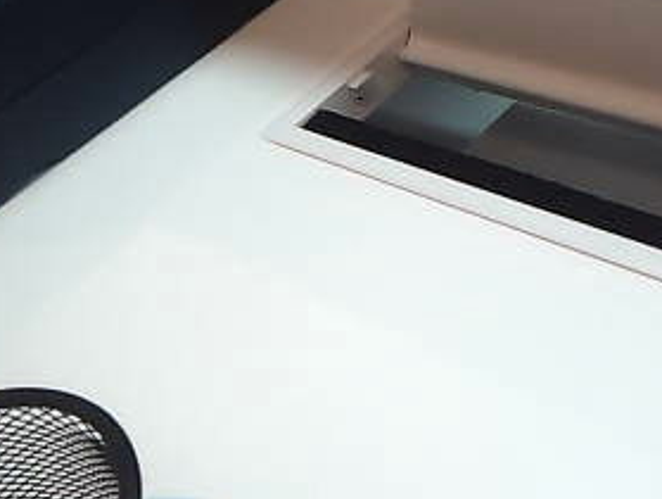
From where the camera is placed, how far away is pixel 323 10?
0.61 metres

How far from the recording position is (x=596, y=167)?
0.46m

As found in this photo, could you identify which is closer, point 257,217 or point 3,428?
point 3,428

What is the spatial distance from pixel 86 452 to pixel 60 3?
0.985ft

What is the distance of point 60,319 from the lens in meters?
0.46

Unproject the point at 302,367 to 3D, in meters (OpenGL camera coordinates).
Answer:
(-0.011, -0.045, -0.409)

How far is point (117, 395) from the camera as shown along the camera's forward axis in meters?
0.42

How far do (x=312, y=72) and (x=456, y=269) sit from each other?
180mm

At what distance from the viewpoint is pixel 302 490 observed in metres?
0.36

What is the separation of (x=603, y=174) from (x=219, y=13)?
25.0cm

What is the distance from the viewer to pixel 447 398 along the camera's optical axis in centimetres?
38.1

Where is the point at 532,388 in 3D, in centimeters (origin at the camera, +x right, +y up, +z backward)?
(7.1, -4.9, -37.4)

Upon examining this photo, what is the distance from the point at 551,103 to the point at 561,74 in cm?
1.7

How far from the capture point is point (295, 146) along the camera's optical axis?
51.8 centimetres

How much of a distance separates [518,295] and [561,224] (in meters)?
0.04

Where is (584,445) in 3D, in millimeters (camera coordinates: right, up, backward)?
(84, -65, -351)

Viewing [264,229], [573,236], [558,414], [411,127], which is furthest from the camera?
[411,127]

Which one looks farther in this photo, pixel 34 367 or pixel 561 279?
pixel 34 367

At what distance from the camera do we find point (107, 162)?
0.55 m

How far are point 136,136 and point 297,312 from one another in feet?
0.57

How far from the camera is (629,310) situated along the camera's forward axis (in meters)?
0.39

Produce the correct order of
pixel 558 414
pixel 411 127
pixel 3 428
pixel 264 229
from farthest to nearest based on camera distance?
pixel 411 127, pixel 264 229, pixel 558 414, pixel 3 428
